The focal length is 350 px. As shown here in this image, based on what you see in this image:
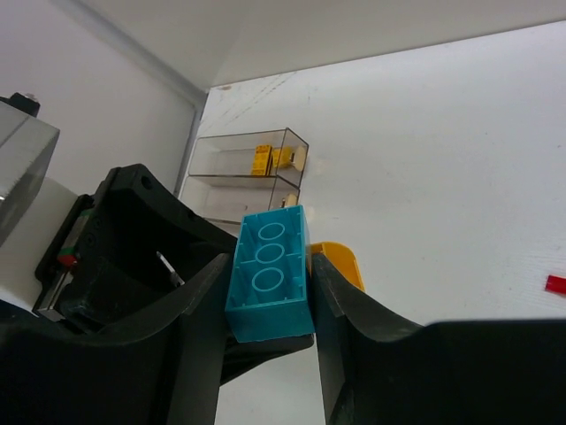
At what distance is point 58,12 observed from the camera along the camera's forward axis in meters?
0.623

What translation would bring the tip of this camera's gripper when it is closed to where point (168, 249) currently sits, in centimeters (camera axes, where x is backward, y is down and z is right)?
(-4.6, 0.0, -6.0)

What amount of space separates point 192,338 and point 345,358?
1.42 inches

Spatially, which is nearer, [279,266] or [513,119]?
[279,266]

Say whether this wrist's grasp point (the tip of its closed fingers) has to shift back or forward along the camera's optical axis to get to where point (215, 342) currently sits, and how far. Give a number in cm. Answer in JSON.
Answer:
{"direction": "back", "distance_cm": 4.3}

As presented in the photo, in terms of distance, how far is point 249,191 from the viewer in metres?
0.640

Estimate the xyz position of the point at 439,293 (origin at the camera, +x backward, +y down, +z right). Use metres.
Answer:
(-0.414, 0.093, 0.185)

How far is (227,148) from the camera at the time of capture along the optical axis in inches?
27.48

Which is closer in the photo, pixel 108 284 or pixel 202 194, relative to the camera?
pixel 108 284

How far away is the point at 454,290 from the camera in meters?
0.406

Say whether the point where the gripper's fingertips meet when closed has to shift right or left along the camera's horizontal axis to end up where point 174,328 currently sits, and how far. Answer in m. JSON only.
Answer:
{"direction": "left", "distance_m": 0.018}

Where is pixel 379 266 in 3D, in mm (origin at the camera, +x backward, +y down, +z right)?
(-465, 69, 127)

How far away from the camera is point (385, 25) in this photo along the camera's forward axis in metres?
0.490

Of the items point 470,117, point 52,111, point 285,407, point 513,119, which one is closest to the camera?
point 513,119

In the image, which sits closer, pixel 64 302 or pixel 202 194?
pixel 64 302

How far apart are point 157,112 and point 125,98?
82 mm

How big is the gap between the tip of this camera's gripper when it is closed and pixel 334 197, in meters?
0.396

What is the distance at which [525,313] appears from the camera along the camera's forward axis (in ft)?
1.185

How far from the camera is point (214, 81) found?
0.773m

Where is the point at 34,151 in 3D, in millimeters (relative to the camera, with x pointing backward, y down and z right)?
(-114, -21, -83)

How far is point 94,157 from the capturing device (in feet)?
2.293

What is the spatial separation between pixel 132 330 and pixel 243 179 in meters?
0.591

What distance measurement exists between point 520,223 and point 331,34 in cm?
37.6

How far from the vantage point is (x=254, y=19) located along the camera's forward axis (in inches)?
21.29

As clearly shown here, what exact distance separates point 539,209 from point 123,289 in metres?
0.420

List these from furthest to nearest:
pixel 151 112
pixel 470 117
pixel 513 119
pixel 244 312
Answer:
pixel 151 112 > pixel 470 117 > pixel 513 119 > pixel 244 312

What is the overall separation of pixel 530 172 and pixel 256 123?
459 millimetres
